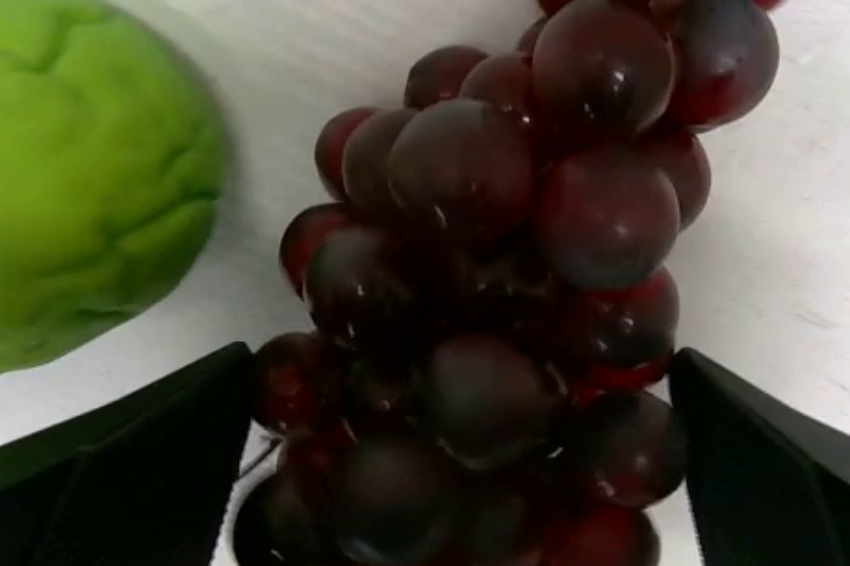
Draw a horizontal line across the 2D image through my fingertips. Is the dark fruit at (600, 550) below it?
Yes.
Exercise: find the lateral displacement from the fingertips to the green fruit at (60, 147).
Left 6 cm.
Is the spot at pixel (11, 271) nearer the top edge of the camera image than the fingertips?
Yes.
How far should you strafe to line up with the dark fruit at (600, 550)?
Right 2 cm.
